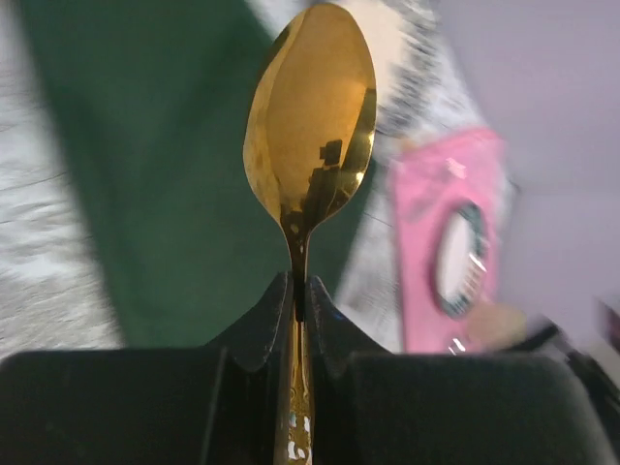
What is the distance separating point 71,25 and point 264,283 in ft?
0.793

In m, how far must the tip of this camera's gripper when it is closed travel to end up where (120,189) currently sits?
0.163

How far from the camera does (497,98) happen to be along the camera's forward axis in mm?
680

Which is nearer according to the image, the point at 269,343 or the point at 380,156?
the point at 269,343

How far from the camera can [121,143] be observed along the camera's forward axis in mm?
247

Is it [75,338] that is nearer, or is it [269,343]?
[269,343]

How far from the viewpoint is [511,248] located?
0.849 m

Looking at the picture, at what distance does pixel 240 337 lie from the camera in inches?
3.30

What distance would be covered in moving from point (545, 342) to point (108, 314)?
348 mm

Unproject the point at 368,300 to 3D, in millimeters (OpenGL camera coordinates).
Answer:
(90, -88, -515)

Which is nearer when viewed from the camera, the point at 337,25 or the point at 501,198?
the point at 337,25

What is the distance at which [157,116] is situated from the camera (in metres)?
0.264

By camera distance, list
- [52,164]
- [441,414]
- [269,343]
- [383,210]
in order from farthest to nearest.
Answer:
1. [383,210]
2. [52,164]
3. [269,343]
4. [441,414]

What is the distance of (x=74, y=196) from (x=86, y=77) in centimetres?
7.2

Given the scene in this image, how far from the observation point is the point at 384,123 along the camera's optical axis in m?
0.486

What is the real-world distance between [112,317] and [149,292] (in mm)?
29

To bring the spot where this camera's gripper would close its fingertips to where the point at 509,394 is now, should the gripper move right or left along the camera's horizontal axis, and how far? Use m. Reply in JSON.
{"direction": "right", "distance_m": 0.018}

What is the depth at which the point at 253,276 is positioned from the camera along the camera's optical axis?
350mm

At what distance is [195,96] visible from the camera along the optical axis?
11.22 inches

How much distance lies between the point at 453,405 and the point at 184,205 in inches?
10.99

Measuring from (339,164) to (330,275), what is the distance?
32.9 centimetres

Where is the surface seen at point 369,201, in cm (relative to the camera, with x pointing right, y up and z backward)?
(8.6, 4.5, -48.8)

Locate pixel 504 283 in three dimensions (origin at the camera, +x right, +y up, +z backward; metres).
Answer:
(0.448, -0.105, -0.836)

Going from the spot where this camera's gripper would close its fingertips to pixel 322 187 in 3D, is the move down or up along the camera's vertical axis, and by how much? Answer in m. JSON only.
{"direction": "up", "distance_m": 0.033}

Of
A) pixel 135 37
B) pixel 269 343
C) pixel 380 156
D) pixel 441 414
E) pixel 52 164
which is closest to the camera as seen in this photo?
pixel 441 414

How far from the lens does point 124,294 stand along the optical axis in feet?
0.847

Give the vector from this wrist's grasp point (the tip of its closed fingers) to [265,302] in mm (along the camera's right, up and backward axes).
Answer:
(-9, -1, 40)
